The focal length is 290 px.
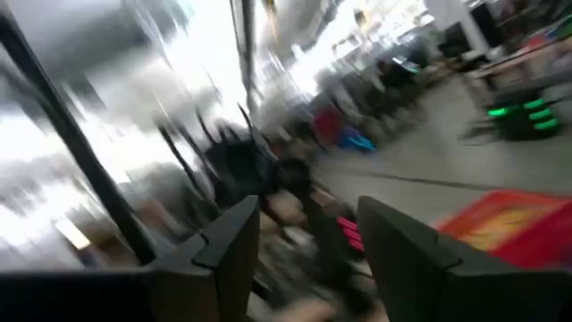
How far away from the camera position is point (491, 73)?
324.0 cm

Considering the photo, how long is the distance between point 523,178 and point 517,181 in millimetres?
47

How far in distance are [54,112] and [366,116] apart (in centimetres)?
520.1

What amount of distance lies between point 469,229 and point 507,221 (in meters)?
0.05

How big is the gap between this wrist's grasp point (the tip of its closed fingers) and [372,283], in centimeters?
71.2

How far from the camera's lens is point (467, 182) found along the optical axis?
112.13 inches

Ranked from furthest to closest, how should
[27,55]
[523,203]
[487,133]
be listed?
[487,133], [27,55], [523,203]

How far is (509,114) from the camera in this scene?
3.02m

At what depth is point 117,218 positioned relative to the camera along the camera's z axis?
0.66 meters

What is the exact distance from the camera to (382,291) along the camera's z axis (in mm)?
86

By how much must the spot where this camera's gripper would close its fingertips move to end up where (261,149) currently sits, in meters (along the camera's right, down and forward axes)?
(-0.050, -0.034, 0.383)

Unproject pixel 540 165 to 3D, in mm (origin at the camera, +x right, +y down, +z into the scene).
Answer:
(2170, 54, 2443)

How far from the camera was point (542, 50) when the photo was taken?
8.731 ft

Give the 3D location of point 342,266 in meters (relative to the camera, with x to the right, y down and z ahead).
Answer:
(0.139, 0.257, 0.694)

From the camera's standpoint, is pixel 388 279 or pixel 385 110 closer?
pixel 388 279

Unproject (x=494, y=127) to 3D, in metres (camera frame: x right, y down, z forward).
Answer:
(2.644, -0.393, 3.625)

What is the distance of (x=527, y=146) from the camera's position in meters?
2.85

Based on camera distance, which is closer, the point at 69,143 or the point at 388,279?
the point at 388,279

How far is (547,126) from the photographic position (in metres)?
2.80

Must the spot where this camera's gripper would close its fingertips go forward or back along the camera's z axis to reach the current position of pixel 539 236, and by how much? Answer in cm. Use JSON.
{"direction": "forward", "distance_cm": 25.0}

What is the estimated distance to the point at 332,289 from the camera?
2.407 ft

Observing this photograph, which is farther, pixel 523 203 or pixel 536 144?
pixel 536 144

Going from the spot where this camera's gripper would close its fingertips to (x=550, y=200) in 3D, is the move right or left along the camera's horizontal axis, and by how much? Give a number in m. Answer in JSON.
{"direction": "right", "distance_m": 0.348}

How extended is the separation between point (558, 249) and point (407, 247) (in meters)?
0.43

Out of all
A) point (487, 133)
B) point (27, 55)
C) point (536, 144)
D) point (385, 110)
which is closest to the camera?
point (27, 55)

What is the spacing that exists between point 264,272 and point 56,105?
176.7 cm

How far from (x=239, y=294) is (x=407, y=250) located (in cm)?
4.4
